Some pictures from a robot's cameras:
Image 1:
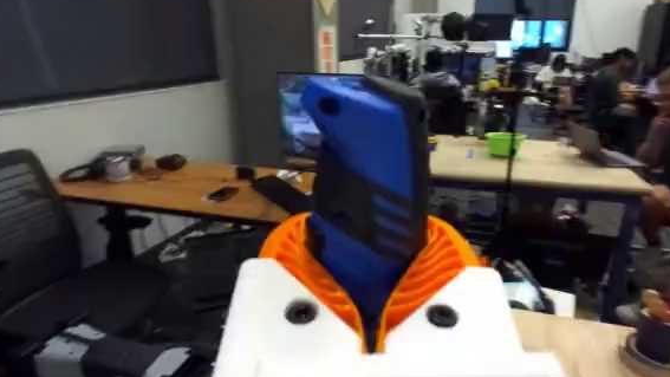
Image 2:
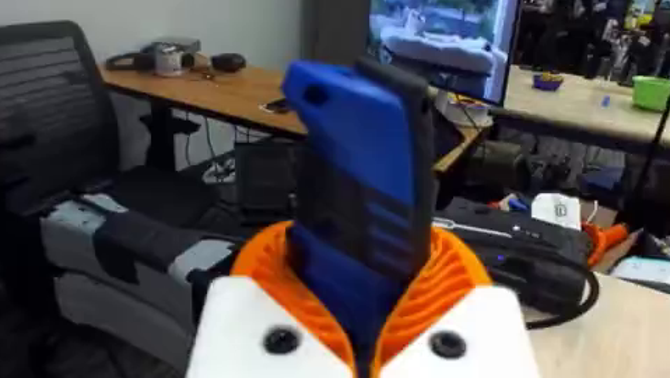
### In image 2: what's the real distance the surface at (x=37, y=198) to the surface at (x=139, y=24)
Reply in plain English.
Just about 0.91 metres.

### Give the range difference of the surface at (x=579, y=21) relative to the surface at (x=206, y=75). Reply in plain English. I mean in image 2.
Close to 1.77 metres.

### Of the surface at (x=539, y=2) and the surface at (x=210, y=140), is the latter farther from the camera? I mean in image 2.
nope

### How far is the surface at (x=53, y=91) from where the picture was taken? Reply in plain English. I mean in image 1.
Depth: 2.03 metres.

